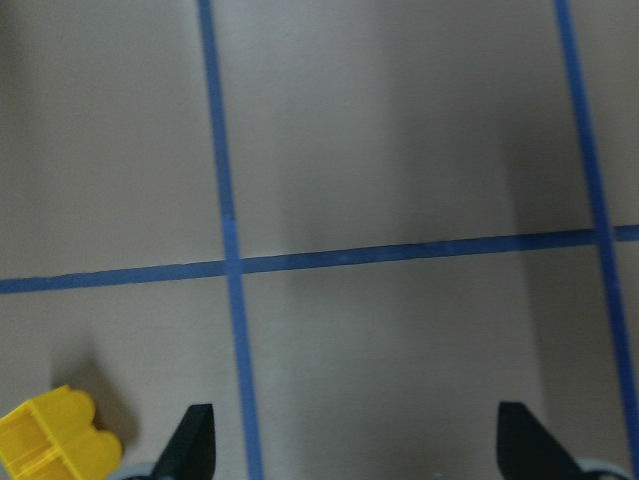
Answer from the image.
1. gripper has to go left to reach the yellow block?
Yes
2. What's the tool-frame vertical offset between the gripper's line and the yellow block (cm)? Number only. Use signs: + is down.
6.5
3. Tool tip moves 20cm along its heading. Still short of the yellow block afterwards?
No
